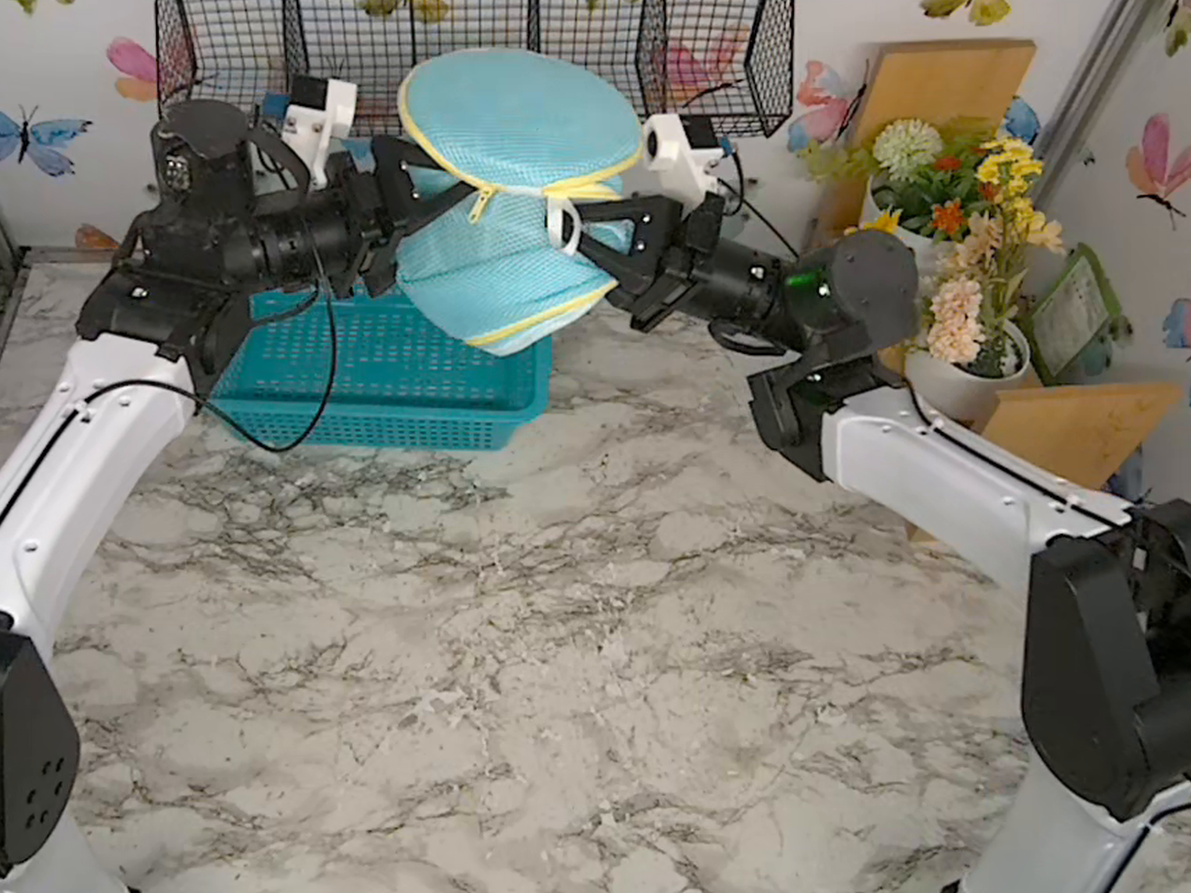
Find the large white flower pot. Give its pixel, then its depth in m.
(939, 165), 0.994 m
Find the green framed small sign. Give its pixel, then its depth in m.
(1080, 307), 1.126 m
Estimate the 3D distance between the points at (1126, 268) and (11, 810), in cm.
113.8
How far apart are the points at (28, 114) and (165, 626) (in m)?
0.573
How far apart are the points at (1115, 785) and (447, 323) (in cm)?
44.3
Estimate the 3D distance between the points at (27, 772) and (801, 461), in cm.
48.7
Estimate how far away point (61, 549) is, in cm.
49.3
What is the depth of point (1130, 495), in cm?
105.2
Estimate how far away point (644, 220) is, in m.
0.687
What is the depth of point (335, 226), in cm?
67.3
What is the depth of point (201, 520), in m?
1.013
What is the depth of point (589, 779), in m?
0.857
